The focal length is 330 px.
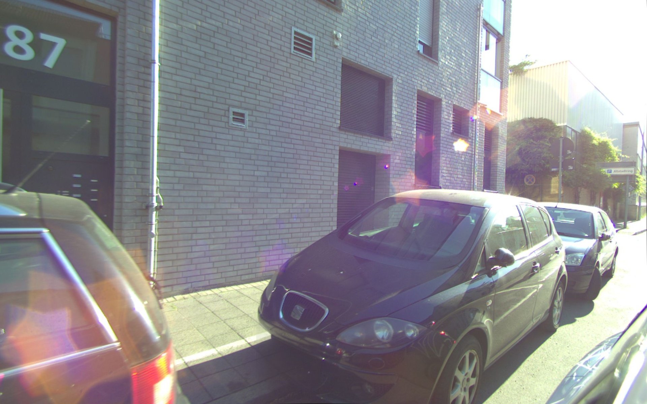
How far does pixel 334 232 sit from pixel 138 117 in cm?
275

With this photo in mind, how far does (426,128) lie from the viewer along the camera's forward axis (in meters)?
8.73

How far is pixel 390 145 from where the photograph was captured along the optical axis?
7.32m

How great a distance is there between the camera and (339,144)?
6295mm

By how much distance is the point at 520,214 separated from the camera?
3.43 meters

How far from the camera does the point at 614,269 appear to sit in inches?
277

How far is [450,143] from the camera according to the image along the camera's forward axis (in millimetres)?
9020

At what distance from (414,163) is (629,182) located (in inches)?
985

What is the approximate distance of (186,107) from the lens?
4450 millimetres

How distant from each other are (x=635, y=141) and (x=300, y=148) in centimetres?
3790

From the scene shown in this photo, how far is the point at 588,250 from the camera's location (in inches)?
205

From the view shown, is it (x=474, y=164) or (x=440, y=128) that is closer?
(x=440, y=128)

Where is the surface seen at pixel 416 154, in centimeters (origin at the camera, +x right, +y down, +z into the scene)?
(237, -103, 820)

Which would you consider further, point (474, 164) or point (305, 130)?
point (474, 164)

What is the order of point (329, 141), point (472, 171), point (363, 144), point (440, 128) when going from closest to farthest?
point (329, 141) < point (363, 144) < point (440, 128) < point (472, 171)

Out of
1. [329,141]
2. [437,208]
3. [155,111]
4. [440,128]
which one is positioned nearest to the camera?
[437,208]

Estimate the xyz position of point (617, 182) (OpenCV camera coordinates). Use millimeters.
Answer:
(19310, -992, 21677)

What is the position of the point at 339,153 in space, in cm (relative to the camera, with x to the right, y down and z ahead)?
(38, -81, 630)

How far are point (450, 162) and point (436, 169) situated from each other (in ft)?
1.81

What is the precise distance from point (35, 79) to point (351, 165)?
5267mm

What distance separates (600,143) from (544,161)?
648cm

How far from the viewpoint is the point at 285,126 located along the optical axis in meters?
5.45

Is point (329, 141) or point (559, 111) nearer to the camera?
point (329, 141)
